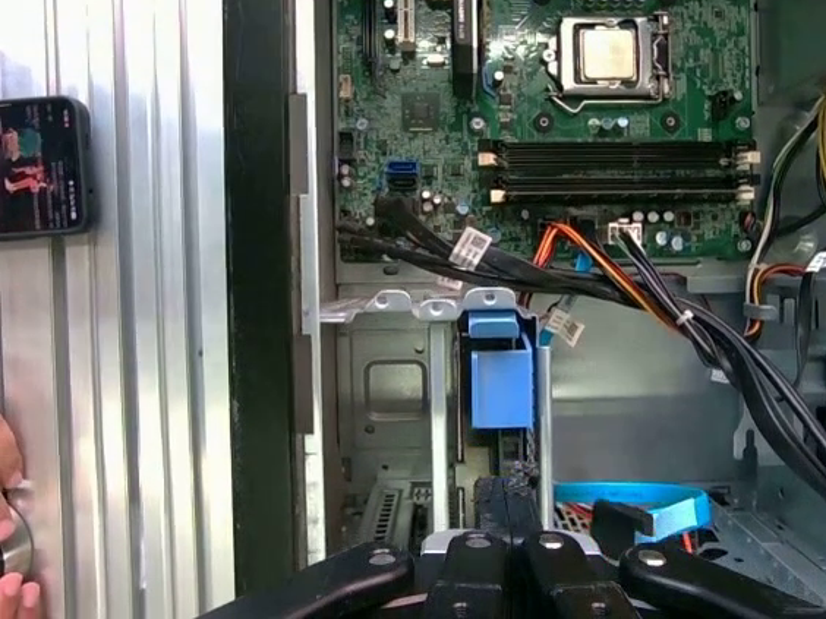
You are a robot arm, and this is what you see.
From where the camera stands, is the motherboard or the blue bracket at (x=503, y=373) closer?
the blue bracket
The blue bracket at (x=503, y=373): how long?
4.0 cm
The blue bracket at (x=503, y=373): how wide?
2.1 cm
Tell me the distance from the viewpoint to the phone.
33.0 cm
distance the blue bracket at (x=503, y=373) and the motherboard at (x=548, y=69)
20.8 cm
